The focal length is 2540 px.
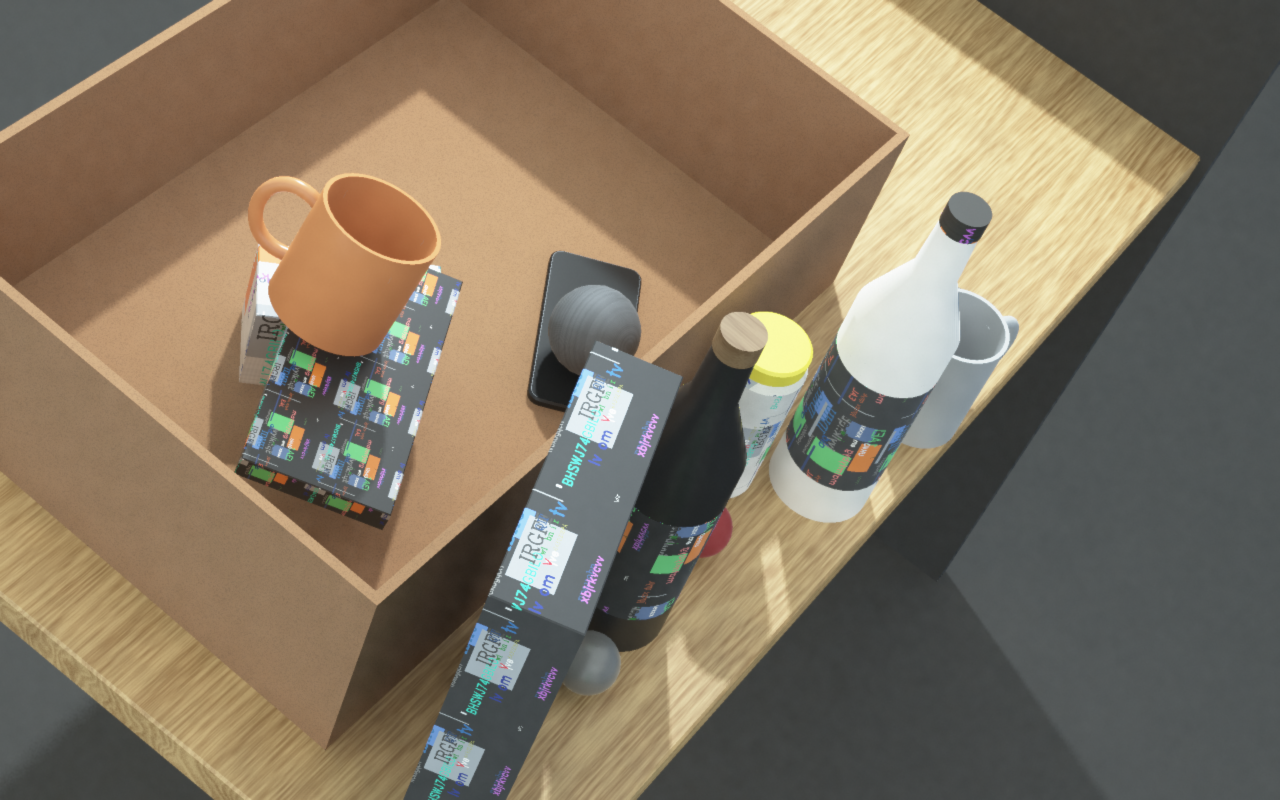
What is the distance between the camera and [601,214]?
6.409ft

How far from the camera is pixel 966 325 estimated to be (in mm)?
1887

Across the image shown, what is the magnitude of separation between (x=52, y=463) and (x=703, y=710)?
0.457 m

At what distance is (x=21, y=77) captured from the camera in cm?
276.8

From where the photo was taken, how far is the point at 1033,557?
108.19 inches

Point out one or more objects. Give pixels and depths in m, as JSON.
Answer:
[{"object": "mug", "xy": [339, 271], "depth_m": 1.604}, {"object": "box", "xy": [548, 580], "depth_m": 1.343}]

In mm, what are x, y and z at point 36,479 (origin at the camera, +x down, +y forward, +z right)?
(51, 1644, -390)

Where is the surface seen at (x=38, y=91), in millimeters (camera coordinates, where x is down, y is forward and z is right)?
(-335, 2762, -653)

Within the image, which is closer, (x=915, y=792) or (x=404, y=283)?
(x=404, y=283)

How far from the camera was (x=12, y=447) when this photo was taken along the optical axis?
1641mm

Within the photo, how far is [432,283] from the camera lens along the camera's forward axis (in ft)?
5.681

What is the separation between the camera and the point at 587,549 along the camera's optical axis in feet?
4.471

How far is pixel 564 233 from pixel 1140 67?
1.865 feet

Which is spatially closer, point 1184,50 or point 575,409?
point 575,409

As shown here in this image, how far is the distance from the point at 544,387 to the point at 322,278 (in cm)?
25.9

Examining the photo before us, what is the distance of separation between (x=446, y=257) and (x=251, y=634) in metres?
0.402

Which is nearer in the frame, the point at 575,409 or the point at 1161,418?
the point at 575,409

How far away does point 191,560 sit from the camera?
158.1cm
